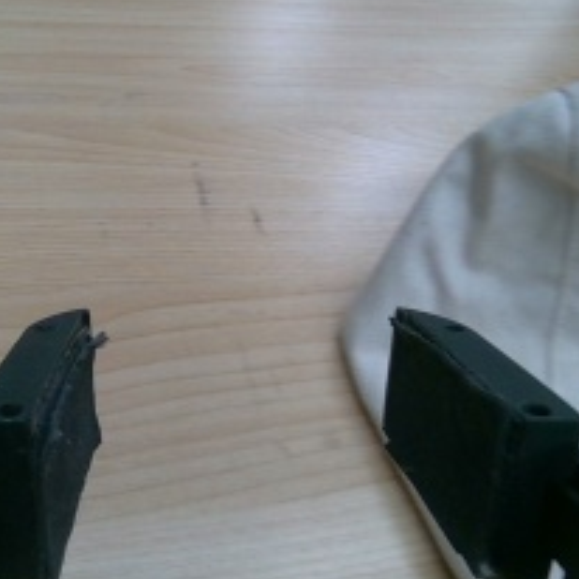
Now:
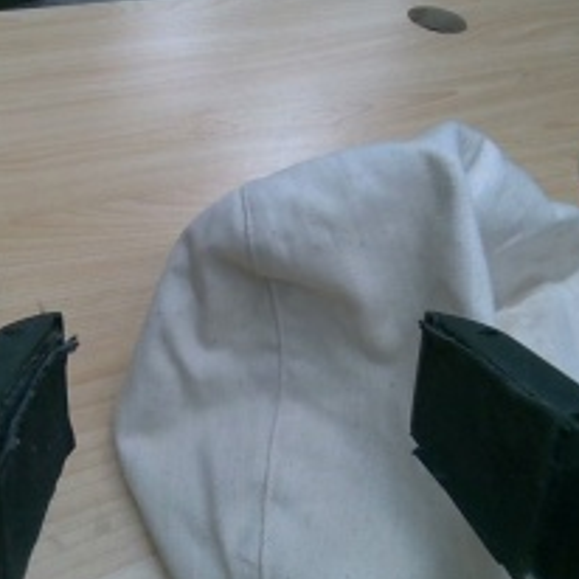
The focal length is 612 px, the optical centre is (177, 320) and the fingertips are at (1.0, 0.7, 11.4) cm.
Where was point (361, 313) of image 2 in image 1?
out of view
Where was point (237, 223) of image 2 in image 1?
[561, 123]
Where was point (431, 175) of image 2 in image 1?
out of view
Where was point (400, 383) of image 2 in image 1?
out of view
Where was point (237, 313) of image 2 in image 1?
[518, 234]
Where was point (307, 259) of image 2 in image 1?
out of view
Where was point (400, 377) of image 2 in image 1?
out of view
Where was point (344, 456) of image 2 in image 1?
out of view
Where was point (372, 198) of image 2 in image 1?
out of view
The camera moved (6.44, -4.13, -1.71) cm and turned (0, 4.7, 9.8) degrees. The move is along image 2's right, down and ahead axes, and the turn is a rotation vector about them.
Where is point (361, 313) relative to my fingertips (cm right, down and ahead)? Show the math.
Same point in image 1: out of view, so can't triangulate
Depth ≈ 19.3 cm
Right of the camera = (x − centre x) × depth / focal length = (361 − 177) × 19.3 / 612 = 5.8 cm
Down from the camera = (y − centre y) × depth / focal length = (313 − 320) × 19.3 / 612 = -0.2 cm
Offset = (right, down, depth) − fingertips = (5.8, -0.2, 19.3) − (1.0, 0.7, 11.4) = (4.8, -0.9, 7.9) cm
Would the fingertips close on that exact spot? no
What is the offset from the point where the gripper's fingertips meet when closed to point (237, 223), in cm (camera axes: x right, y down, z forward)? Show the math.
Same point in image 1: (561, 123)
Lens distortion: small
Corrected for the turn = (561, 123) rotated by (0, -4.7, -9.8) degrees = (458, 76)
Parallax in x = 458 − 237 = 221 px
Pixels from centre = 458 − 177 = 281 px
Depth = (focal length × move right − pixels from centre × move ahead) / parallax = (612 × 6.44 − 281 × (-1.71)) / 221 = (3941.28 − (-480.51)) / 221 = 4421.79 / 221 = 20.0 cm
Right of the camera = (x − centre x) × depth / focal length = (237 − 177) × 20.0 / 612 = 2.0 cm
Down from the camera = (y − centre y) × depth / focal length = (223 − 320) × 20.0 / 612 = -3.2 cm
Offset = (right, down, depth) − fingertips = (2.0, -3.2, 20.0) − (1.0, 0.7, 11.4) = (1.0, -3.9, 8.6) cm
Would the fingertips close on that exact spot? no
